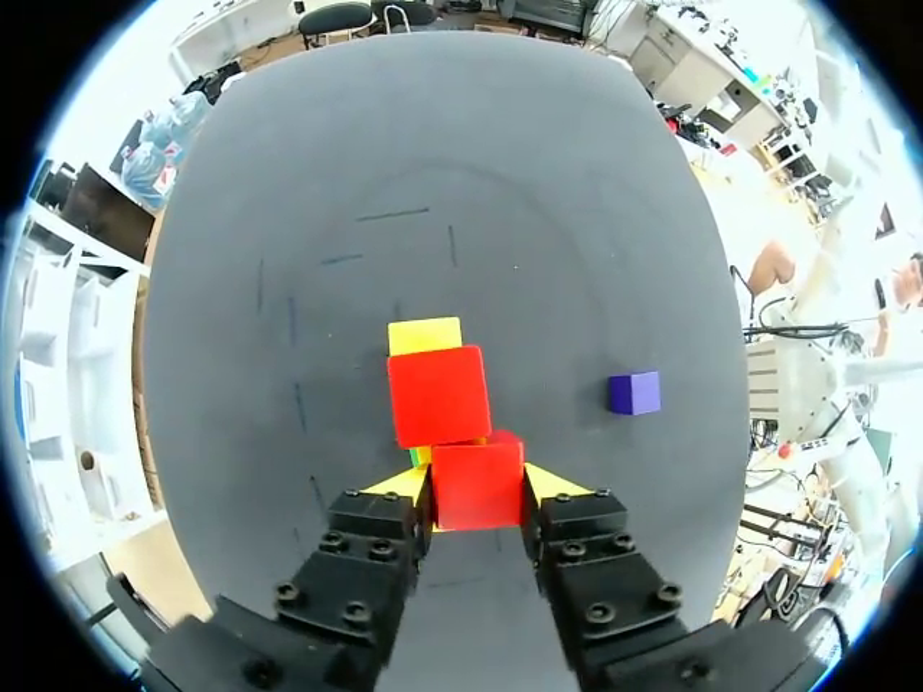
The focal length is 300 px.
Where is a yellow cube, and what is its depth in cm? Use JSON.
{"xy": [426, 335], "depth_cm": 12.5}
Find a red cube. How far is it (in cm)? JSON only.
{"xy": [476, 482], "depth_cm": 9.3}
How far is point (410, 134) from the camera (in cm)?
23.1
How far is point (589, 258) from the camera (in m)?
0.239
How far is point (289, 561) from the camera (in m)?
0.176
